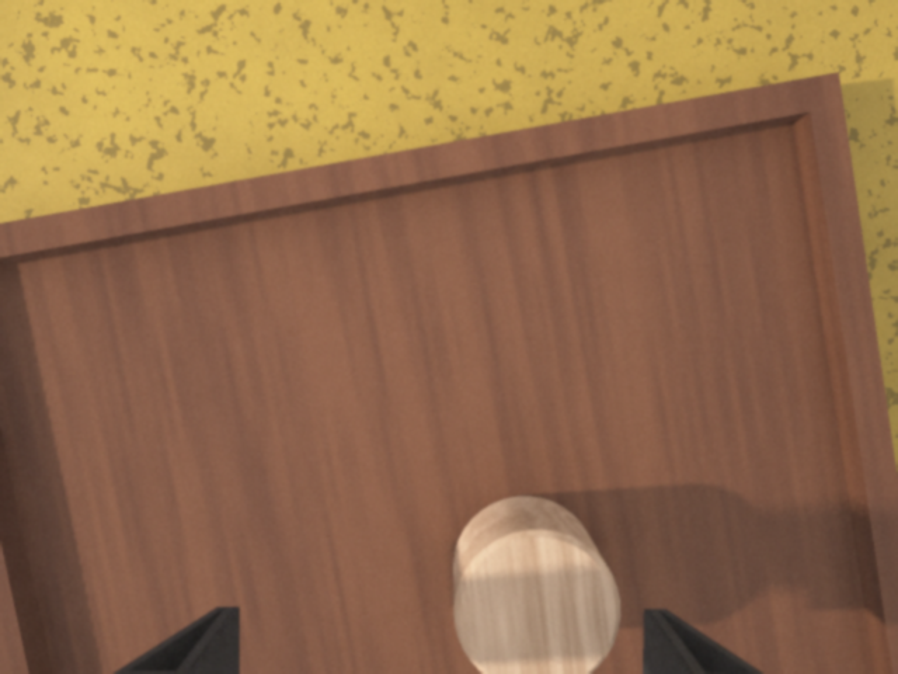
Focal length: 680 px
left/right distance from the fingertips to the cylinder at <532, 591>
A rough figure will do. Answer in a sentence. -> I'd say 2 centimeters right.
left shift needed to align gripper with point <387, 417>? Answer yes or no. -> Yes
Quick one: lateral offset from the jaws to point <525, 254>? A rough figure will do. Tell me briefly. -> From here, 2 centimeters right.
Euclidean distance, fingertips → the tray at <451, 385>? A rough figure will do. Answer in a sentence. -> The gap is 5 centimeters.
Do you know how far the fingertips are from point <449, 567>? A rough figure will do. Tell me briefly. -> 3 centimeters in a straight line.
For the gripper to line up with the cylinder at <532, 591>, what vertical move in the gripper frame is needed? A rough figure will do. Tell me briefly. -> Looks like 1 centimeter up.
